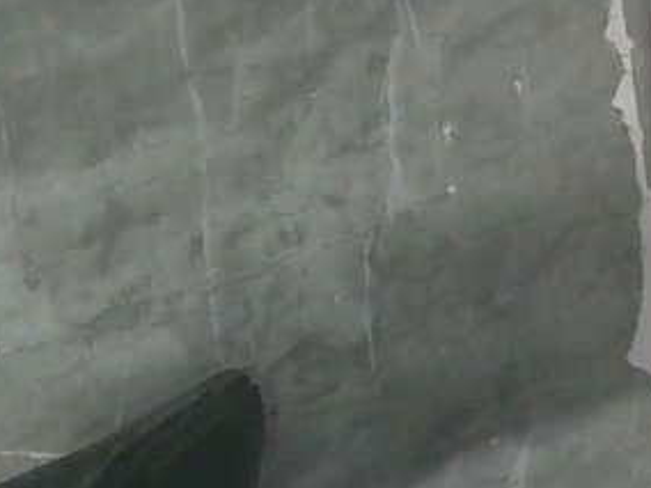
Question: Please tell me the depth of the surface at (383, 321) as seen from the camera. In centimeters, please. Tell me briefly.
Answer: The camera sees the surface at (383, 321) at a depth of 16.1cm.

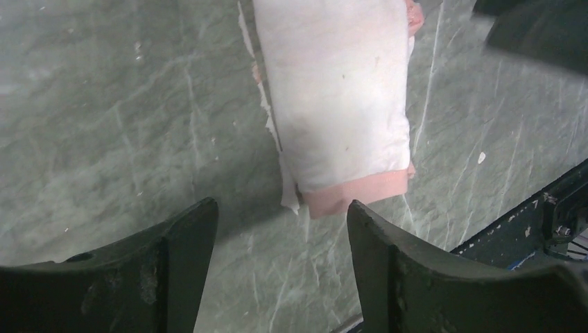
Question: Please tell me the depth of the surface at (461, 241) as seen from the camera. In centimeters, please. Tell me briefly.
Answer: The camera sees the surface at (461, 241) at a depth of 26.4cm.

